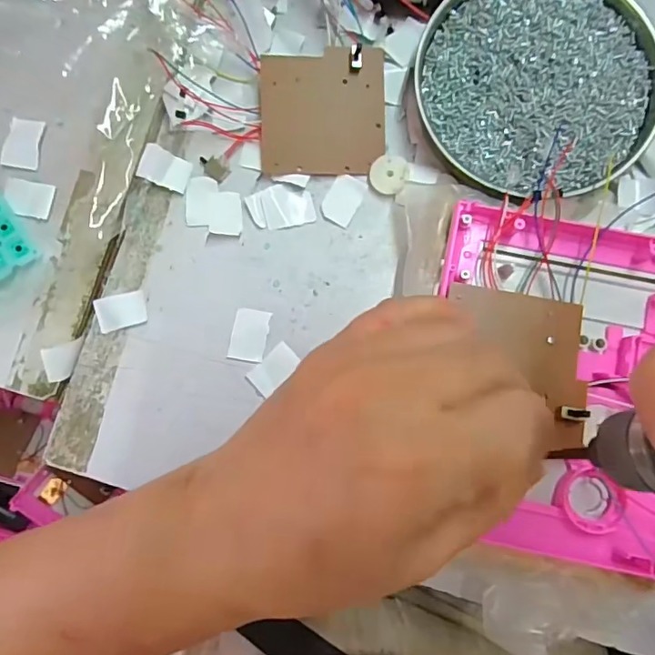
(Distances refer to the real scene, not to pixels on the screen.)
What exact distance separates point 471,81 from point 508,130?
37 millimetres

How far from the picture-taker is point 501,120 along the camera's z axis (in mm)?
303

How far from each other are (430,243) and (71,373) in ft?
0.706

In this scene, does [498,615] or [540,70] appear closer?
[498,615]

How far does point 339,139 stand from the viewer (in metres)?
0.310

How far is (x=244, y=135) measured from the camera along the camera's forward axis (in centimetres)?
31.2

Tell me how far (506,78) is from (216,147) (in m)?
0.175

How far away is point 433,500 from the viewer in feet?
0.438

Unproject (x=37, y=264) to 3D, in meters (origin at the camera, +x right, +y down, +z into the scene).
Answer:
(-0.166, -0.036, 0.299)

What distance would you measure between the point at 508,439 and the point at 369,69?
0.249 m

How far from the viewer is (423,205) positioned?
27.8 cm

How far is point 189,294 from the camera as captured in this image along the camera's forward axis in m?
0.306

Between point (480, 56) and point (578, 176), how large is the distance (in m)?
0.092

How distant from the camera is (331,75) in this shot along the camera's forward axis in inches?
12.10

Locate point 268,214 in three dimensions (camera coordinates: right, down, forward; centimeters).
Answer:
(-3.5, -6.7, 30.9)

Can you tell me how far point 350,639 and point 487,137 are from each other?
0.302 m

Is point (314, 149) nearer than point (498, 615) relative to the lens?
No

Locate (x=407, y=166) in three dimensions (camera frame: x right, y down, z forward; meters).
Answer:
(0.046, -0.093, 0.303)

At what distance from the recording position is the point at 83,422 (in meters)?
0.300

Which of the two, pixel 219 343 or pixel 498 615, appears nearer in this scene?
pixel 498 615

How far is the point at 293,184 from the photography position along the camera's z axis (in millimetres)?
308
